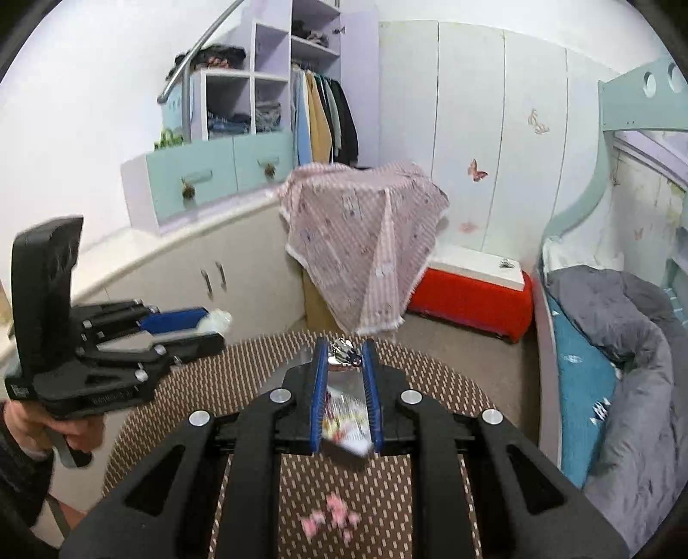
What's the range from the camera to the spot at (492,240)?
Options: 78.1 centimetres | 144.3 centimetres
144.3 centimetres
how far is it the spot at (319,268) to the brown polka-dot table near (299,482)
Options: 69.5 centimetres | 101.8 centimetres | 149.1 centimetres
101.8 centimetres
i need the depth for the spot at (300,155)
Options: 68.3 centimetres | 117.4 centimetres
117.4 centimetres
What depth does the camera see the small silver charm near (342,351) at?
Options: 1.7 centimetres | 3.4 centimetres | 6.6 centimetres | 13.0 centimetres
13.0 centimetres
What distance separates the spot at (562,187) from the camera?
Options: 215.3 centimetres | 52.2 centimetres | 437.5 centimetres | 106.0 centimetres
106.0 centimetres
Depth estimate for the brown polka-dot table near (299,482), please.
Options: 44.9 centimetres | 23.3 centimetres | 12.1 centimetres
23.3 centimetres
